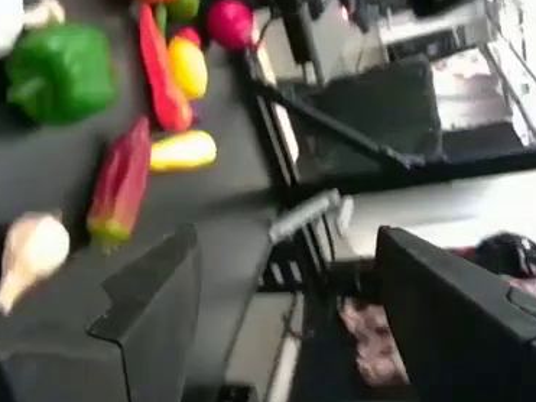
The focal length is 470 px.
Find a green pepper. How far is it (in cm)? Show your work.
Position in the image: (59, 60)
Endpoints: (8, 76), (114, 71)
Span in the image = sqrt((114 - 8)^2 + (76 - 71)^2) = 106 px
Physical span: about 7.5 cm
Depth = focal length * physical span / span in the image = 470 * 7.5 / 106 = 33.3 cm
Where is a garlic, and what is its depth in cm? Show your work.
Position in the image: (36, 246)
Endpoints: (6, 238), (42, 280)
Span in the image = sqrt((42 - 6)^2 + (280 - 238)^2) = 55 px
Physical span: about 3.7 cm
Depth = focal length * physical span / span in the image = 470 * 3.7 / 55 = 31.6 cm
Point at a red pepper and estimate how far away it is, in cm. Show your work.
Position in the image: (172, 103)
Endpoints: (140, 24), (180, 130)
Span in the image = sqrt((180 - 140)^2 + (130 - 24)^2) = 113 px
Physical span: about 12.6 cm
Depth = focal length * physical span / span in the image = 470 * 12.6 / 113 = 52.4 cm
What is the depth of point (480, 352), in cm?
6.5
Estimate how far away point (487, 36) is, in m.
4.834
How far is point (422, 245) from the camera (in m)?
0.094
